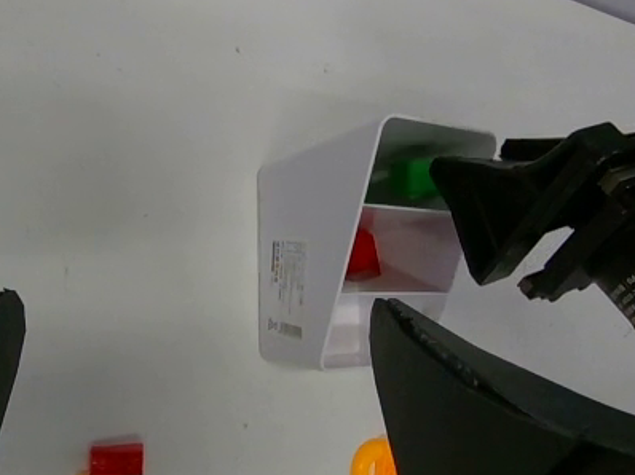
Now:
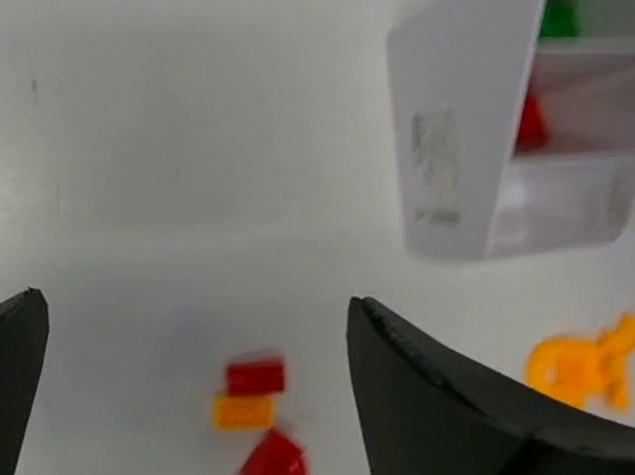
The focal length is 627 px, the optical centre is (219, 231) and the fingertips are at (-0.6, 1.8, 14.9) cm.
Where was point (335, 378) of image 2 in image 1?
[185, 467]
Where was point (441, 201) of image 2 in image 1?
[289, 316]
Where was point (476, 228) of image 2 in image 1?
[314, 342]
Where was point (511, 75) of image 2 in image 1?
[347, 220]
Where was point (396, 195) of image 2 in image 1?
[255, 306]
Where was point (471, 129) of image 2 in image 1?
[316, 260]
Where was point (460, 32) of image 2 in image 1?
[314, 181]
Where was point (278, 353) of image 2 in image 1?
[138, 440]
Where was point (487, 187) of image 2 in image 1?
[324, 308]
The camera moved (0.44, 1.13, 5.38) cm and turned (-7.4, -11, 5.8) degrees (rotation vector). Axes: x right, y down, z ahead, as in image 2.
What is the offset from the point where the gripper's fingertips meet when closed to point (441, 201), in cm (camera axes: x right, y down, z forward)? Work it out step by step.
In image 1: (289, 316)
Lens distortion: small
With the camera's turn undone = (289, 316) rotated by (7.4, 11, -5.8) degrees = (418, 222)
Parallax in x = 418 - 441 = -23 px
Pixels from centre = 418 - 219 = 199 px
Depth = (focal length * move right - pixels from centre * move ahead) / parallax = (627 * 0.44 - 199 * 5.38) / (-23) = (275.88 - 1070.62) / (-23) = -794.74 / (-23) = 34.6 cm
Right of the camera = (x - centre x) * depth / focal length = (441 - 219) * 34.6 / 627 = 12.3 cm
Down from the camera = (y - centre y) * depth / focal length = (201 - 231) * 34.6 / 627 = -1.7 cm
From the fingertips = (right, down, depth) - fingertips = (12.3, -1.7, 34.6) - (-0.6, 1.8, 14.9) = (12.9, -3.5, 19.7) cm
If I closed now, would that point be between the fingertips? no
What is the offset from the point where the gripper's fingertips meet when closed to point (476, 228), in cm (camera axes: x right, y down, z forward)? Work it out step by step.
In image 1: (314, 342)
Lens distortion: small
With the camera's turn undone = (314, 342) rotated by (7.4, 11, -5.8) degrees = (447, 247)
Parallax in x = 447 - 476 = -29 px
Pixels from centre = 447 - 219 = 228 px
Depth = (focal length * move right - pixels from centre * move ahead) / parallax = (627 * 0.44 - 228 * 5.38) / (-29) = (275.88 - 1226.64) / (-29) = -950.76 / (-29) = 32.8 cm
Right of the camera = (x - centre x) * depth / focal length = (476 - 219) * 32.8 / 627 = 13.4 cm
Down from the camera = (y - centre y) * depth / focal length = (228 - 231) * 32.8 / 627 = -0.2 cm
From the fingertips = (right, down, depth) - fingertips = (13.4, -0.2, 32.8) - (-0.6, 1.8, 14.9) = (14.0, -2.0, 17.9) cm
If I closed now, would that point be between the fingertips? no
